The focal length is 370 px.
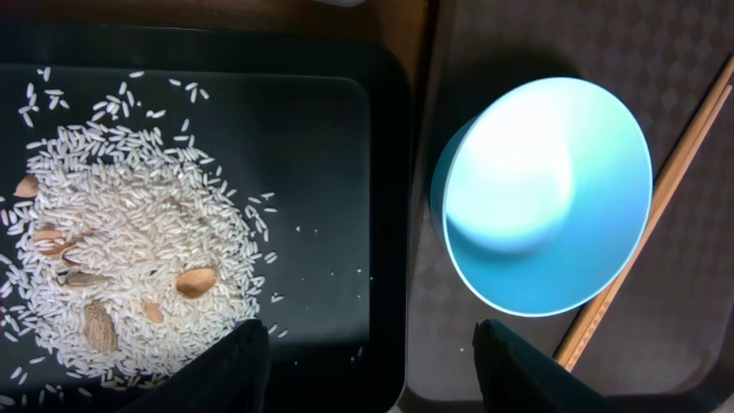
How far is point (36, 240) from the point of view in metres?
0.17

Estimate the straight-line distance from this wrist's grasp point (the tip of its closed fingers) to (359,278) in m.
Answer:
0.12

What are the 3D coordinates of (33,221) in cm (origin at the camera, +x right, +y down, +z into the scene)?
(-15.7, 0.7, 17.2)

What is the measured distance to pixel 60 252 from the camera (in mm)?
175

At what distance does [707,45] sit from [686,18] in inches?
0.99

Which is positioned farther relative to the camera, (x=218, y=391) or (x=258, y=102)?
(x=258, y=102)

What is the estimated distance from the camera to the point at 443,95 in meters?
0.21

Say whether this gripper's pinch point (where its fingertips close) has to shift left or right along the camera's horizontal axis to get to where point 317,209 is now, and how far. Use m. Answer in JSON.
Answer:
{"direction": "left", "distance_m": 0.028}

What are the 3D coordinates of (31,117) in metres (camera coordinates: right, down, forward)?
(-0.153, -0.041, 0.167)

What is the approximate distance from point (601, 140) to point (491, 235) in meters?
0.08

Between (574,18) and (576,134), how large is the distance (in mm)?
70

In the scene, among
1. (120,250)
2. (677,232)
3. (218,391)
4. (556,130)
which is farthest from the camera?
(677,232)

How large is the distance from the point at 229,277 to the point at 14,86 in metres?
0.13

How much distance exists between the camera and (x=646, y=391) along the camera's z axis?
28.7cm

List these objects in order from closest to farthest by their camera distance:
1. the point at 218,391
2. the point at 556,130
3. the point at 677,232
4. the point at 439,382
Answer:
the point at 218,391 → the point at 556,130 → the point at 439,382 → the point at 677,232

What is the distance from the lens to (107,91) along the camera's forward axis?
0.17 meters

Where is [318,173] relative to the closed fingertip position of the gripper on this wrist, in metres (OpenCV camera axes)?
(-0.027, -0.052, 0.106)

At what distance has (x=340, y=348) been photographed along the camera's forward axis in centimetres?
22.2

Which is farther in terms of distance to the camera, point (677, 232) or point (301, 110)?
point (677, 232)

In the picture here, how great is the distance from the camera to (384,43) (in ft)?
0.65

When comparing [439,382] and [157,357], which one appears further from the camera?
[439,382]

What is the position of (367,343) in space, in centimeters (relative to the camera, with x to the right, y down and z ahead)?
(-0.1, 8.2, 22.5)

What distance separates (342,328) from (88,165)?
0.509 feet

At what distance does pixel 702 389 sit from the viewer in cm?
29.7

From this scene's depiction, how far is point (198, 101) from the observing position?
0.18 meters

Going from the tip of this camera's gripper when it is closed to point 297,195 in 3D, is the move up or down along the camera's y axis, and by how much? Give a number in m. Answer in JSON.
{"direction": "up", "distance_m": 0.040}

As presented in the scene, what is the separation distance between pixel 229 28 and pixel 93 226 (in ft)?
0.38
